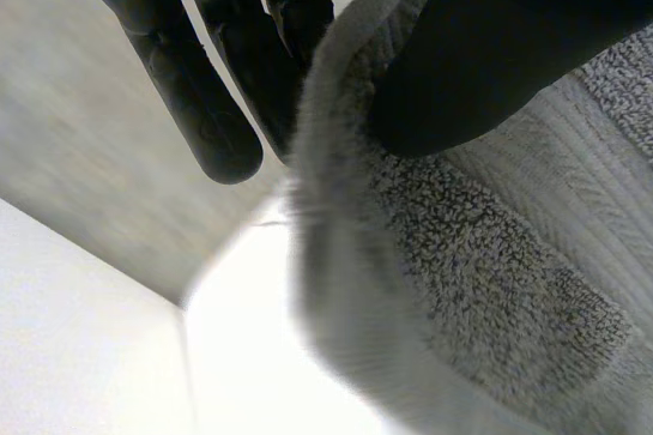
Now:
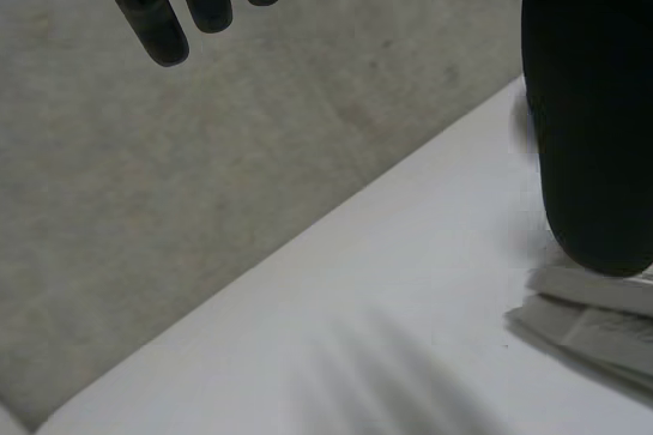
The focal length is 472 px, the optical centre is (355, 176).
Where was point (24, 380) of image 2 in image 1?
[159, 265]
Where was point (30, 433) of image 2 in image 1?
[177, 304]
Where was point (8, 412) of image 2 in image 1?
[155, 291]
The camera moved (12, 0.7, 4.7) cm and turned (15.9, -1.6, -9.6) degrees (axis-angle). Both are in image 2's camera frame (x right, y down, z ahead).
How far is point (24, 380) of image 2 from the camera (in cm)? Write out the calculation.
In image 1: (159, 265)
Lens distortion: small
Corrected for the turn = (159, 265) rotated by (-15.9, 1.6, 9.6) degrees = (134, 372)
Parallax in x = 134 - 24 = 110 px
Pixels from centre = 134 - 355 = -221 px
Depth = (focal length * move right - pixels from centre * move ahead) / parallax = (472 * 12 - (-221) * 4.7) / 110 = (5664 - (-1038.7)) / 110 = 6702.7 / 110 = 60.9 cm
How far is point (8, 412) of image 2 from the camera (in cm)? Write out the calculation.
In image 1: (155, 291)
Lens distortion: small
Corrected for the turn = (155, 291) rotated by (-15.9, 1.6, 9.6) degrees = (121, 401)
Parallax in x = 121 - 8 = 113 px
Pixels from centre = 121 - 355 = -234 px
Depth = (focal length * move right - pixels from centre * move ahead) / parallax = (472 * 12 - (-234) * 4.7) / 113 = (5664 - (-1099.8)) / 113 = 6763.8 / 113 = 59.9 cm
